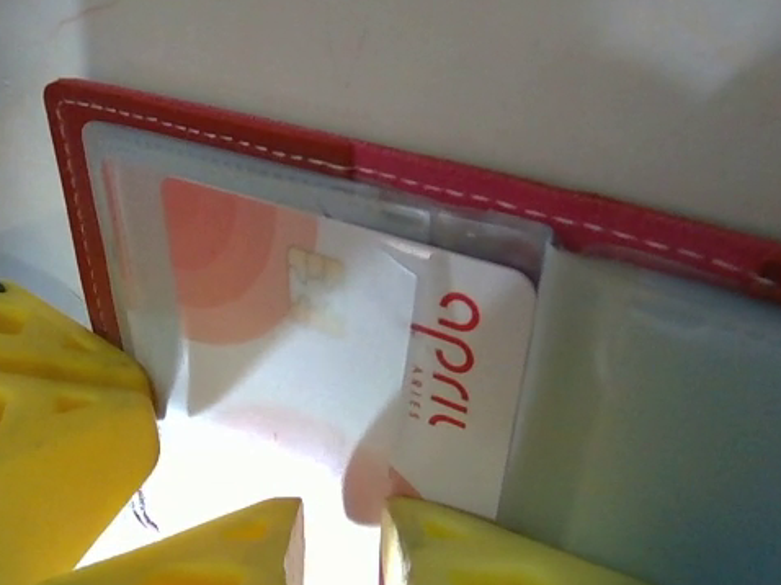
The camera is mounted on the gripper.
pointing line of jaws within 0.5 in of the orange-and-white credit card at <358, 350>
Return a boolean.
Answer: False
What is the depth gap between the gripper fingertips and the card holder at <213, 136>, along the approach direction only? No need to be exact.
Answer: About 2 cm.
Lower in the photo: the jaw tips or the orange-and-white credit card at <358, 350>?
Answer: The jaw tips.
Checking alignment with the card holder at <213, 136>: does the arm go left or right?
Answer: Left.
